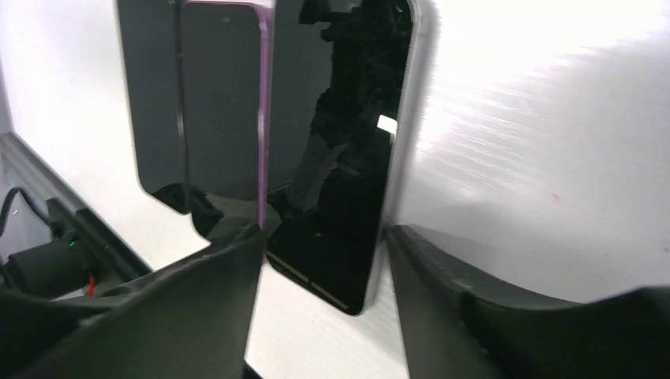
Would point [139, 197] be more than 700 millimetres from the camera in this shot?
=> nope
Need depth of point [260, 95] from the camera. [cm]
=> Roughly 16.9 centimetres.
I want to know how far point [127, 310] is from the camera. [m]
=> Roughly 0.052 metres.
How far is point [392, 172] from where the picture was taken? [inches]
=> That's 5.6 inches.
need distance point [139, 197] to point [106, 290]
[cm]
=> I'd say 14.4 centimetres.
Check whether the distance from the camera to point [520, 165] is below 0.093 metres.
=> nope
